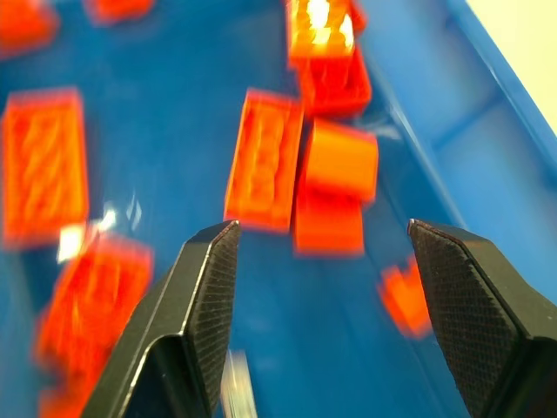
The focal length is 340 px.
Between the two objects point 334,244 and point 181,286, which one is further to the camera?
point 334,244

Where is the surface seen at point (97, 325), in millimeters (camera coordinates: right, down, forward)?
(-70, 46, 135)

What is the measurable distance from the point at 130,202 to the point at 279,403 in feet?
0.370

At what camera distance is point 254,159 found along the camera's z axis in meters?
0.163

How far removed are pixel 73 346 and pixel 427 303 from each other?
0.426ft

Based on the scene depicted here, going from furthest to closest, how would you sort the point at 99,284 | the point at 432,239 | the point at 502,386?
the point at 99,284 > the point at 432,239 > the point at 502,386

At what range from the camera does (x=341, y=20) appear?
0.173 meters

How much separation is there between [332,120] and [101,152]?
0.119m

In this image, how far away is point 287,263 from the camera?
158 mm

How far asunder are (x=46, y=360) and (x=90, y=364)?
0.063 ft

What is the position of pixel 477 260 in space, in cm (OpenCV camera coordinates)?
(4.1, 1.1, 7.0)

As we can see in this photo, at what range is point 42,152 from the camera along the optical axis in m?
0.156

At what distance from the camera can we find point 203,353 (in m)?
0.065

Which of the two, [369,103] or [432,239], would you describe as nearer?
[432,239]

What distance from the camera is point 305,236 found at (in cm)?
15.5

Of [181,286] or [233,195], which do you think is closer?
[181,286]

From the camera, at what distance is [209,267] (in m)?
0.072

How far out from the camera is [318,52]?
0.549ft

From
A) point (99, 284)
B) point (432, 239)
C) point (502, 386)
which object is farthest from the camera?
point (99, 284)

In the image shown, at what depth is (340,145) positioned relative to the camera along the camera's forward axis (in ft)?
0.504

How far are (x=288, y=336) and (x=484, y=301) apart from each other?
3.96 inches

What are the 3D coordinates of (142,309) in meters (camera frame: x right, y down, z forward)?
(-0.025, 0.019, 0.064)

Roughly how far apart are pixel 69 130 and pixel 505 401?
0.612 feet
